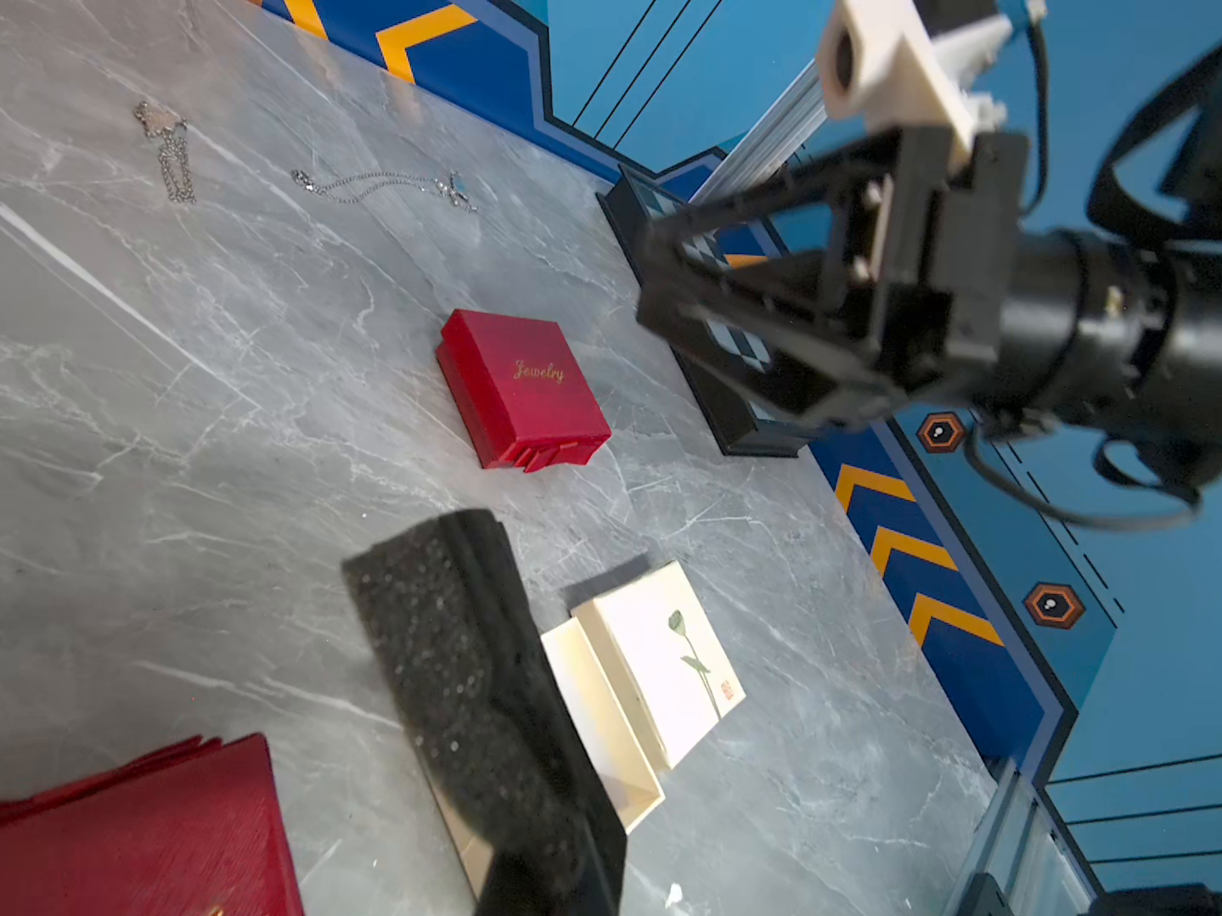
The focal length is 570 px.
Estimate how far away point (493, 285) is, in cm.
42.5
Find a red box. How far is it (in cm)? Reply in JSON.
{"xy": [521, 390], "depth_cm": 32.4}
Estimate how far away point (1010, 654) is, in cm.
60.5
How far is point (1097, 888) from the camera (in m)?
0.560
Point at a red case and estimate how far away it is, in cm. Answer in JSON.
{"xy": [114, 893], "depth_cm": 13.8}
